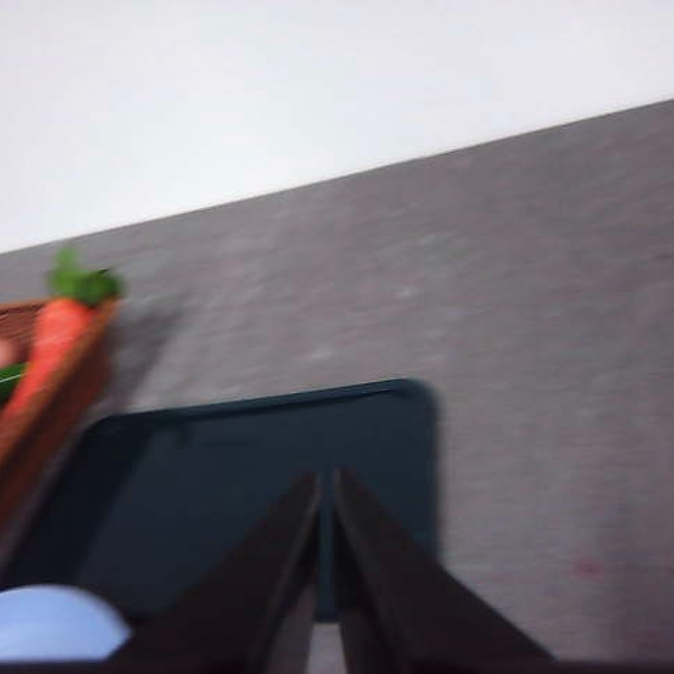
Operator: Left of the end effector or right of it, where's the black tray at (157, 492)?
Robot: Left.
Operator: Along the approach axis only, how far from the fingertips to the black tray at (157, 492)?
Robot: 24.2cm.
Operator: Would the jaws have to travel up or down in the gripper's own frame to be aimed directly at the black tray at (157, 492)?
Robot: Down.
